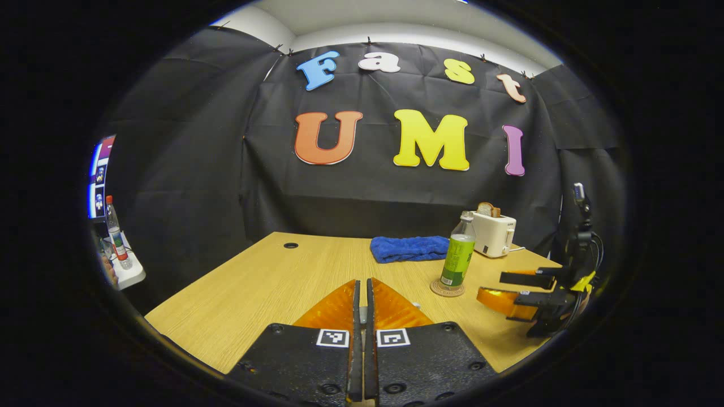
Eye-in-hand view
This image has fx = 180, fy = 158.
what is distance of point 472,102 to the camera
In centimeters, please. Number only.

61.3

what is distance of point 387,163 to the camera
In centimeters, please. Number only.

67.7

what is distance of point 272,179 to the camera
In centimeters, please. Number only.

69.5

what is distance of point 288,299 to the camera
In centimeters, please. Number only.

28.6

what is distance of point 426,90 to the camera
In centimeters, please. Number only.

63.4

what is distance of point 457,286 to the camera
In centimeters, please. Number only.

32.8

